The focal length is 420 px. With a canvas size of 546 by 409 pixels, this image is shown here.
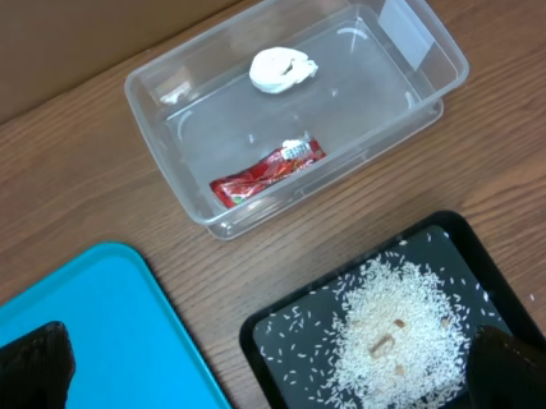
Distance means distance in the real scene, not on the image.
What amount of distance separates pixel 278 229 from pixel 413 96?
0.24m

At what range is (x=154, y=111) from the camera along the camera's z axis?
470 millimetres

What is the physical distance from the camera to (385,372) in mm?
448

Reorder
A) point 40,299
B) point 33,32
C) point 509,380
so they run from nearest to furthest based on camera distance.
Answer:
point 509,380, point 33,32, point 40,299

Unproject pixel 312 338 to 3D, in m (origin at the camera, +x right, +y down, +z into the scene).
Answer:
(0.043, 0.147, 0.461)

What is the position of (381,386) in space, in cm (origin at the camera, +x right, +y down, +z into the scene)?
(11.5, 19.4, 44.6)

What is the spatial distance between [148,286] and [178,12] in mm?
344

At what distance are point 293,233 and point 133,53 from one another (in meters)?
0.32

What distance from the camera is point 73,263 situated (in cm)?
48.1

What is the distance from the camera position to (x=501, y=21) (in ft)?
1.77

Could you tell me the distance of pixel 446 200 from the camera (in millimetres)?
489

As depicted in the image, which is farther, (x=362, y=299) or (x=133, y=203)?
(x=133, y=203)

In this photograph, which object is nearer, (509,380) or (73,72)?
(509,380)

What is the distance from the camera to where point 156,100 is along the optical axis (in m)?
0.48

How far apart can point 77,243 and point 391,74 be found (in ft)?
1.46

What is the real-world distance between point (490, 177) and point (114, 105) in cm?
47.9

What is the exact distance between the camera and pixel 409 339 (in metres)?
0.45

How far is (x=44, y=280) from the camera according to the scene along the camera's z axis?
47.7 centimetres

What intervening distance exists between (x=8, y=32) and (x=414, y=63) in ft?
1.48

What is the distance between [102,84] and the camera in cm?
54.6

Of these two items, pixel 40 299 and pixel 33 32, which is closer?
pixel 33 32

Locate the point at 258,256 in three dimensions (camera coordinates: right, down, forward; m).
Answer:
(-0.017, 0.060, 0.486)

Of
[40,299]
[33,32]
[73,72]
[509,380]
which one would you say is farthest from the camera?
[73,72]
